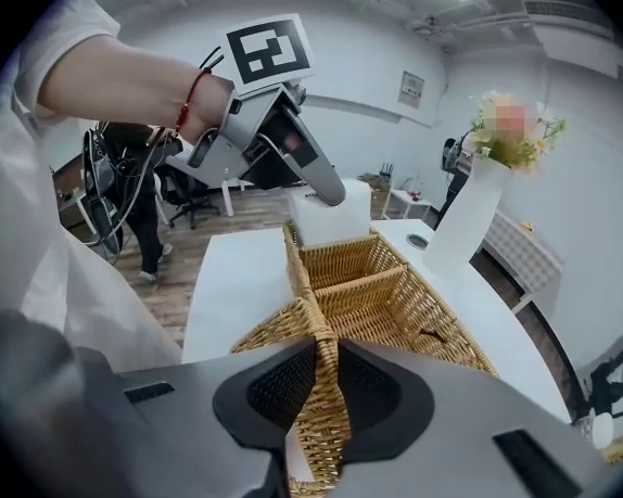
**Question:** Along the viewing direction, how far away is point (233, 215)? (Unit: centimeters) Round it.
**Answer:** 203 centimeters

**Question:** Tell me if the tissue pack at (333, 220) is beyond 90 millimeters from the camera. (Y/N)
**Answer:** Y

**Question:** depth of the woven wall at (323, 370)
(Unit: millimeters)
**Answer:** 96 millimeters

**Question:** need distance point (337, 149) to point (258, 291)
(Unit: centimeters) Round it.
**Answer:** 287 centimeters

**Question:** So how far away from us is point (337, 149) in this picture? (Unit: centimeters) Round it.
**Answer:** 249 centimeters

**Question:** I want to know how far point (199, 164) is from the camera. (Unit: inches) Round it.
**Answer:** 5 inches

